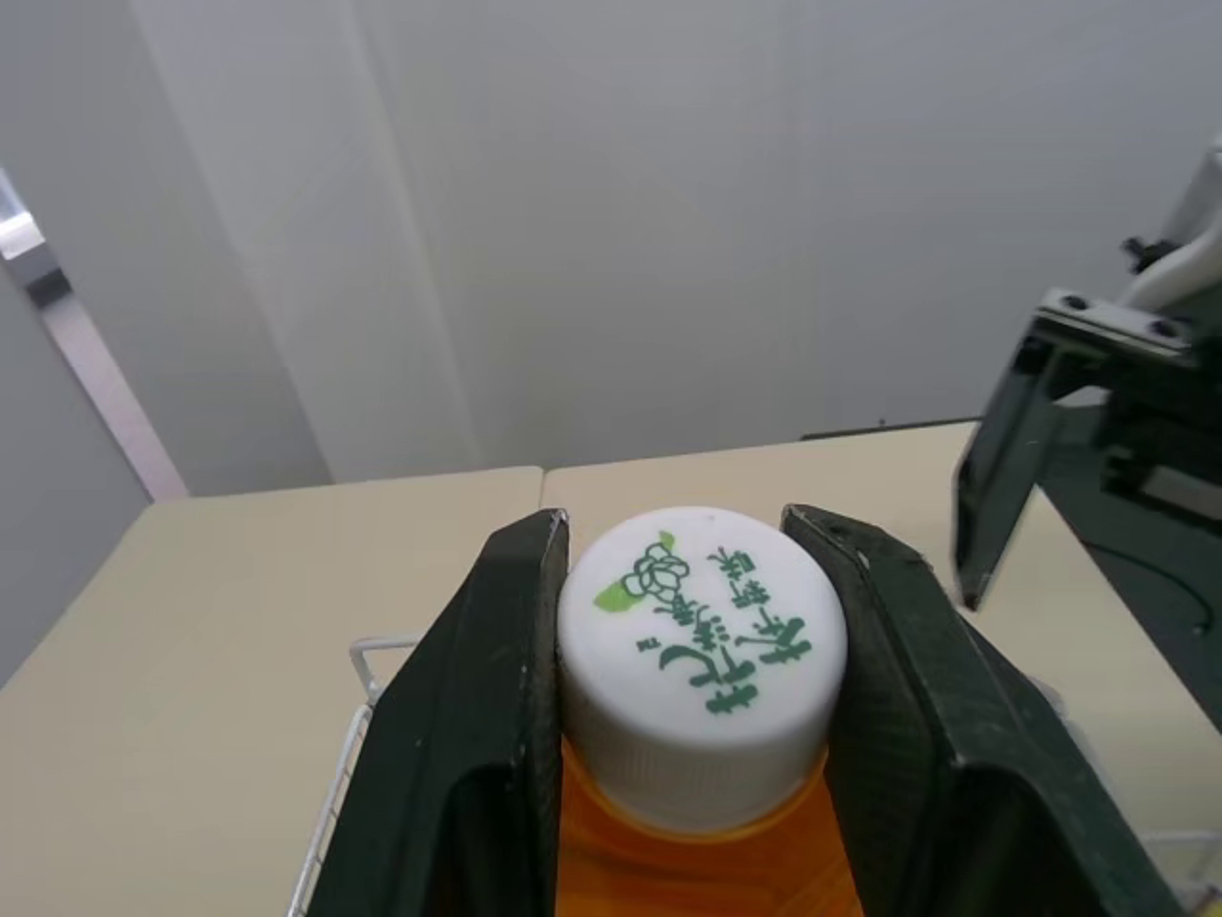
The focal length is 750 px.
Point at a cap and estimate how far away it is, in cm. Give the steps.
Position in the image: (701, 625)
Edges: (701, 509), (701, 831)
Apparent size = 831 − 509 = 322 px
Physical size ≈ 3.5 cm
Distance = focal length × physical size ÷ apparent size = 750 × 3.5 ÷ 322 = 8.2 cm
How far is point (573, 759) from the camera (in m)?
0.081
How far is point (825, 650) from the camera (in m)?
0.073
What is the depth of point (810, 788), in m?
0.077
